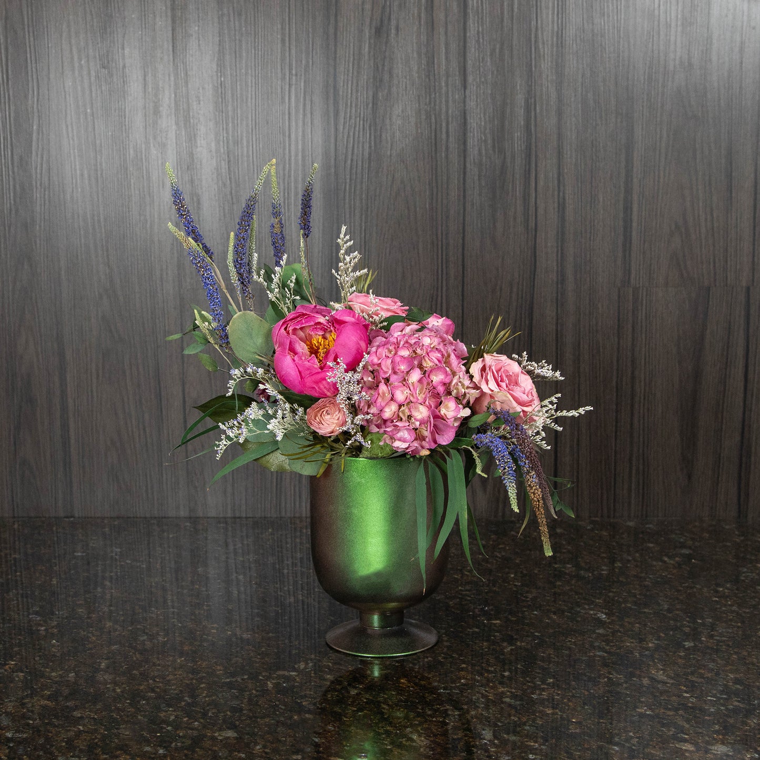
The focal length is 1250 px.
The overall length of the white statice sprig at [350, 398] works out to 0.09 m.
Along its longest axis, the flower arrangement at [361, 375] measures 0.49 m.
The real-world length of the dried lavender spike at [246, 240] comes to approximately 0.14 m.
At its longest, the vase pedestal foot at [382, 636] measures roughly 0.12 m.
The width across the pink hydrangea bloom at [416, 387] works out to 0.11 m.
The width of the dried lavender spike at [246, 240] is 0.02 m.
Width-wise, the metallic green footed vase at [373, 554] comes in at 0.14 m.
